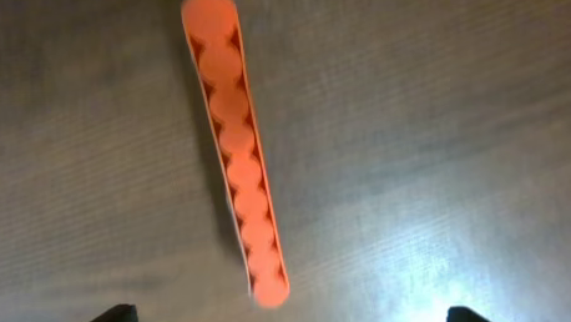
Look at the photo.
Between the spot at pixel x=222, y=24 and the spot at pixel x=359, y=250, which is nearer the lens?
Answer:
the spot at pixel x=222, y=24
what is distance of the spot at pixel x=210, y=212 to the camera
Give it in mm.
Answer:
about 177 mm
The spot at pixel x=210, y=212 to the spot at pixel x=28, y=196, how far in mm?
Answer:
about 76 mm
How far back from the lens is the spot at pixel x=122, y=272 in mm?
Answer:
about 178 mm
